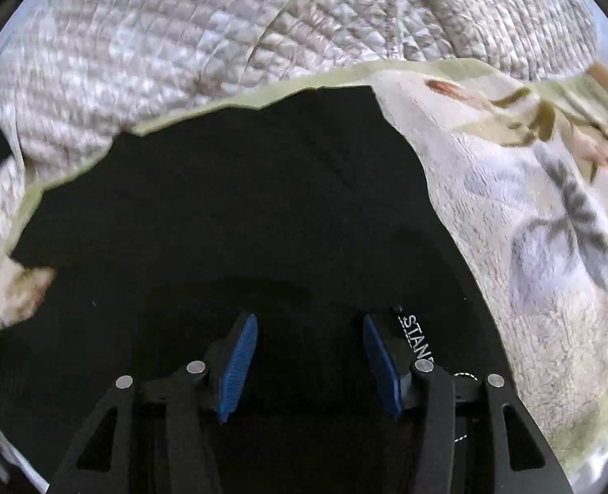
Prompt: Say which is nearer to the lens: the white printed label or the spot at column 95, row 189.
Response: white printed label

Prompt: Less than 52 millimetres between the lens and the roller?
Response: can't see any roller

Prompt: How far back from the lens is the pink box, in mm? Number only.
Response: not visible

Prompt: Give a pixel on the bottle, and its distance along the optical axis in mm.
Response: not visible

